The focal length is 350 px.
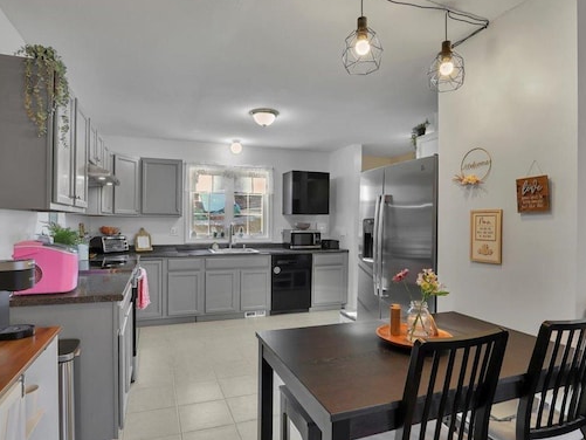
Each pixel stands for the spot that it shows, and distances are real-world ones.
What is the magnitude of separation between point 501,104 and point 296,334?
1.77 m

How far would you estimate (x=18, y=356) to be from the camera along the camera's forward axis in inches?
47.8

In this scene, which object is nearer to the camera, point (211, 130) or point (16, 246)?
point (16, 246)

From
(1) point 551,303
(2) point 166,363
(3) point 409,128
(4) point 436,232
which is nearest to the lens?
(1) point 551,303

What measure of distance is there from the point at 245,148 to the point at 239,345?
301 centimetres

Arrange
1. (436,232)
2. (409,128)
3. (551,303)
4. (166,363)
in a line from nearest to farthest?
(551,303)
(436,232)
(166,363)
(409,128)

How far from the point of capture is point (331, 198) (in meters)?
5.82

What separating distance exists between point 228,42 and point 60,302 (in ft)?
6.22

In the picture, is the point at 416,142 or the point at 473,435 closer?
the point at 473,435

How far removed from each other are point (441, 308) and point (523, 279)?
0.68 m

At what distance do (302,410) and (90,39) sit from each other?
2.55 meters

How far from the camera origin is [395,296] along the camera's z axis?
3.00m

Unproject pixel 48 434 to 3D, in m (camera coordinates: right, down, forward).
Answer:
(-1.06, 0.93, 1.46)

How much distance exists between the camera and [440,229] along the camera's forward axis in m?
2.55

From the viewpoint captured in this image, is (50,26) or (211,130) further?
(211,130)

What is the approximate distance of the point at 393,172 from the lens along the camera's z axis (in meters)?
3.12

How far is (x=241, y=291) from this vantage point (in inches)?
185

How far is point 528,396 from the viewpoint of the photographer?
131 cm

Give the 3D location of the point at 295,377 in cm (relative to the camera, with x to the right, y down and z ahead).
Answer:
(1, 57, 125)

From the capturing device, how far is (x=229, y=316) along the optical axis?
4.70 meters

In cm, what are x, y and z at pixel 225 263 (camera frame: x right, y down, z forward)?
(-91, 59, 462)

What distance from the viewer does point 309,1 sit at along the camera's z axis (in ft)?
6.48

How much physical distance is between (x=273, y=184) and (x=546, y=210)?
4.11 metres
